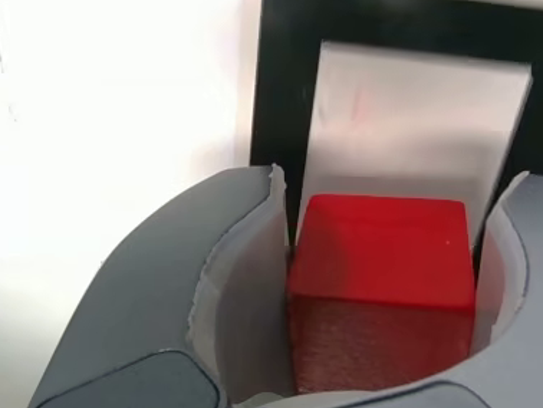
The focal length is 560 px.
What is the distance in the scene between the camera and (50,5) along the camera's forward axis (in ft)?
0.54

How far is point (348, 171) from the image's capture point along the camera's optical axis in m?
0.18

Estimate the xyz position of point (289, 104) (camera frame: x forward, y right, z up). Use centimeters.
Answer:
(17.2, 0.6, 3.0)

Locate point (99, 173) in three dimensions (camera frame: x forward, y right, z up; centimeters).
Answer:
(18.9, -5.7, 1.0)

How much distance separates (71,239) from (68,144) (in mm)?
38

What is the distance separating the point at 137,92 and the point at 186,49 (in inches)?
0.83

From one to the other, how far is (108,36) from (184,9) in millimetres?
24

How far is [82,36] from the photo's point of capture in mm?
167

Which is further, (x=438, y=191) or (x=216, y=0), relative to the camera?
(x=438, y=191)

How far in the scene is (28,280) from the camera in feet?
0.70

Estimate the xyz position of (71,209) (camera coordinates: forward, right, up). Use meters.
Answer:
(0.197, -0.070, -0.002)

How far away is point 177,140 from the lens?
181 mm

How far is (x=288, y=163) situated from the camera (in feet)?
0.60

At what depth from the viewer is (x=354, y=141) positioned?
17.6 cm

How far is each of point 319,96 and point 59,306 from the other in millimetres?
131

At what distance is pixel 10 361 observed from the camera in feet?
0.78

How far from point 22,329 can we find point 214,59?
0.459 ft

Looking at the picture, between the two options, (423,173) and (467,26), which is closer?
(467,26)

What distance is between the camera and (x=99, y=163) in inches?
7.35
